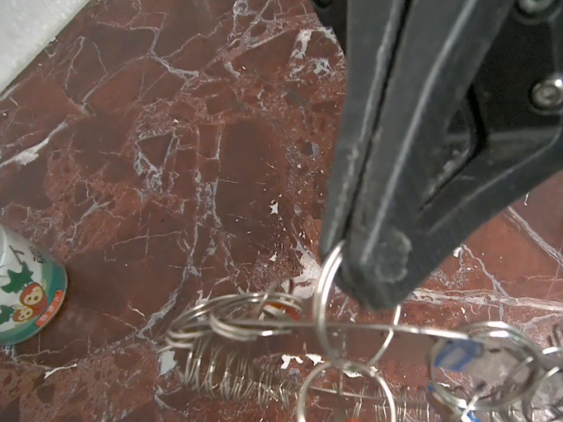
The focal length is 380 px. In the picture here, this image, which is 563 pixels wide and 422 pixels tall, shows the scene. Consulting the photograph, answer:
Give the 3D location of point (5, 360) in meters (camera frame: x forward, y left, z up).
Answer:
(0.355, 0.231, -0.122)

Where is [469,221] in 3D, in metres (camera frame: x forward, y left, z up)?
(0.077, -0.041, -0.002)

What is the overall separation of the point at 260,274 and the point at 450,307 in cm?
16.8

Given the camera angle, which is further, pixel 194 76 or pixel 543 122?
pixel 194 76

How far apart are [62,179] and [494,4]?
18.45 inches

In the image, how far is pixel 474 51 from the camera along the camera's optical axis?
0.213 ft

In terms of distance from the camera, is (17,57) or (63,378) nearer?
(63,378)

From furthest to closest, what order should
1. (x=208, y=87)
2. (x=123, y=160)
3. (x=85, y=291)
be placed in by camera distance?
(x=208, y=87) → (x=123, y=160) → (x=85, y=291)

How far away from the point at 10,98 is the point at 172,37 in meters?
0.206

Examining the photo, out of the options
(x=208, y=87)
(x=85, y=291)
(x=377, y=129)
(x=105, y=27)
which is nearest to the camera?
(x=377, y=129)

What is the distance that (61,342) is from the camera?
35.2 cm

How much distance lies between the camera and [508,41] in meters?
0.078

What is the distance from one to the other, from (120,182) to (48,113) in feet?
0.496

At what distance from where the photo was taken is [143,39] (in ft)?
1.805

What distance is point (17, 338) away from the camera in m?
0.352

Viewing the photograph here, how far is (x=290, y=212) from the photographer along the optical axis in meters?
0.370

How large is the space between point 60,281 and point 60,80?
27.6 centimetres

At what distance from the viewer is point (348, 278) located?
63 mm

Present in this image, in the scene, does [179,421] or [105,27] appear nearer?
[179,421]

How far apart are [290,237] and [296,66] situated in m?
0.217

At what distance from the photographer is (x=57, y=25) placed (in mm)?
601

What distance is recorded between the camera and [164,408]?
30.3 centimetres

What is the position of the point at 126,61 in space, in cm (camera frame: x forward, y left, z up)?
(53.3, 18.7, 17.1)
